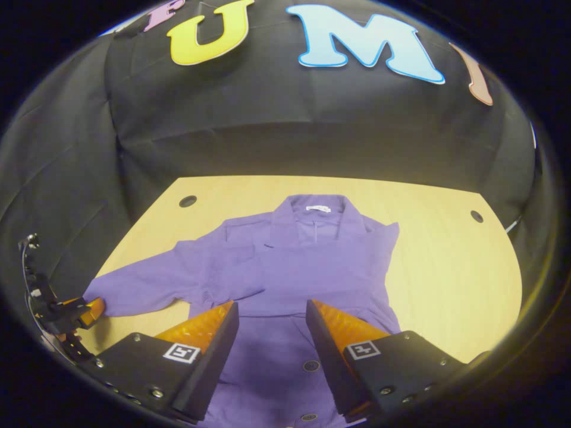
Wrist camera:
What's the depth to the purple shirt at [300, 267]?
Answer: That's 30 cm.
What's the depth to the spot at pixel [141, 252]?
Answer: That's 34 cm.
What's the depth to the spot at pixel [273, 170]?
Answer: That's 59 cm.
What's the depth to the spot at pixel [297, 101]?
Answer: That's 41 cm.
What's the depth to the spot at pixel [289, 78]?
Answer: That's 37 cm.
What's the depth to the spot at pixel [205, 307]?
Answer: That's 24 cm.
